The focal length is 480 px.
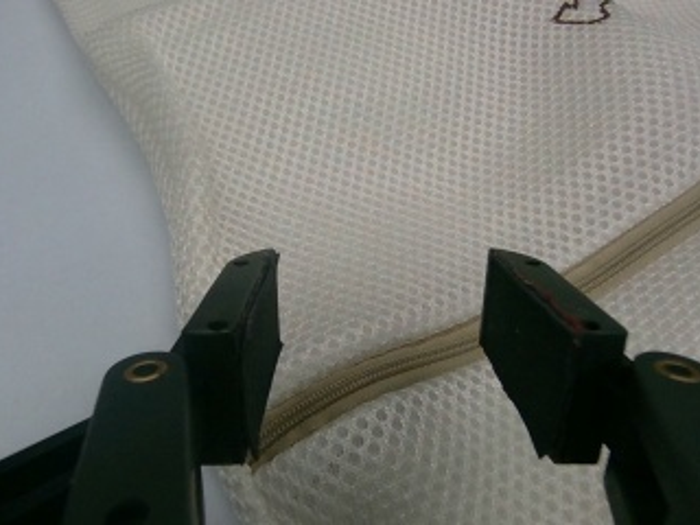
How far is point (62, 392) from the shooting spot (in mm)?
130

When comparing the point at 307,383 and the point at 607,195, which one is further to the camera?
the point at 607,195

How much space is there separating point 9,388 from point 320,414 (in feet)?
0.293

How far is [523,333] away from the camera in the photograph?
87mm

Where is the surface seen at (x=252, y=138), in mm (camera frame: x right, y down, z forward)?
(-38, -49, 186)

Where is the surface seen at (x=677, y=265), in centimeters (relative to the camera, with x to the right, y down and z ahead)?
(10.5, 0.1, 15.4)

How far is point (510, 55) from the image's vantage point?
0.668 ft

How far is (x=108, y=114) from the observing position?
0.193 metres

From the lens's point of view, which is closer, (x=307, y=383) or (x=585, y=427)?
(x=585, y=427)

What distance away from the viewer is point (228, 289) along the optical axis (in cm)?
8.5

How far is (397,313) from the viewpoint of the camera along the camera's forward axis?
0.479 ft

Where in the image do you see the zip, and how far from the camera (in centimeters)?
[628,235], 16.1 centimeters

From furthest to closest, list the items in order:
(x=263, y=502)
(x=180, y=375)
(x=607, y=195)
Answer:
1. (x=607, y=195)
2. (x=263, y=502)
3. (x=180, y=375)

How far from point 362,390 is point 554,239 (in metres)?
0.089

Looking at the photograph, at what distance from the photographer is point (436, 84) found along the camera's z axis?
201 mm

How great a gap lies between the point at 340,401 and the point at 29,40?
0.226 metres

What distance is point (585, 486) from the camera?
0.103 metres

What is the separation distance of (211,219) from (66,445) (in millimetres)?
109
